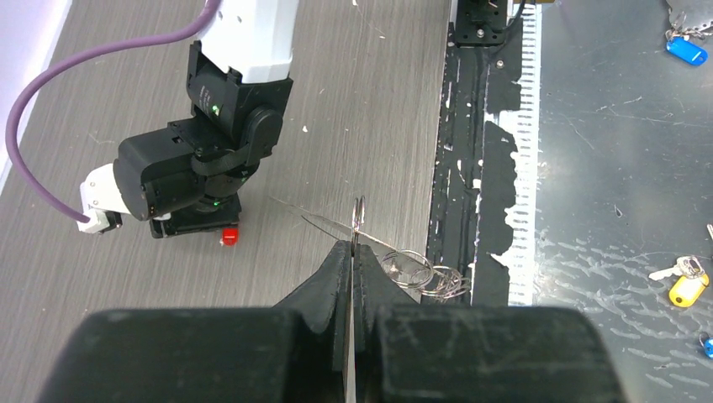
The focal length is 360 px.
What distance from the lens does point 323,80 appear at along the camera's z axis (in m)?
0.55

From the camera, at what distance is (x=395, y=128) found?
51.2cm

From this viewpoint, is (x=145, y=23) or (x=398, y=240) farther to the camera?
(x=145, y=23)

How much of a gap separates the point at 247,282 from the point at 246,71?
0.31 meters

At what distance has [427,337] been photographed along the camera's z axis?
0.106ft

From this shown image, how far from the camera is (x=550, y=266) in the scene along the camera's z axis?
0.43 m

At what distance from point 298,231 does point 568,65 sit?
1.420ft

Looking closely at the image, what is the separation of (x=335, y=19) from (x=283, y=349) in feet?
2.04

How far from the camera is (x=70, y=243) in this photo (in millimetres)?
557

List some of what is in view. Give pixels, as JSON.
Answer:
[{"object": "keyring", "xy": [358, 220]}]

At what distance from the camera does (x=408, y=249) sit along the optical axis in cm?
46.8

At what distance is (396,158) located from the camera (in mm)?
501

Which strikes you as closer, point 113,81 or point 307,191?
point 307,191

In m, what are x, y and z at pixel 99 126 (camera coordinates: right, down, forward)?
(-0.431, -0.130, 0.604)

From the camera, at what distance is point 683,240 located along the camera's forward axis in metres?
0.41

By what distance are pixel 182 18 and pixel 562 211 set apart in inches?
26.62

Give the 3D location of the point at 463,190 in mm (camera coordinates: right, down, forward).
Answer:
(140, -18, 474)

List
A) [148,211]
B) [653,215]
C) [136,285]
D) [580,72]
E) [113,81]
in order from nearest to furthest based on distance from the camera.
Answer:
[148,211]
[653,215]
[580,72]
[136,285]
[113,81]
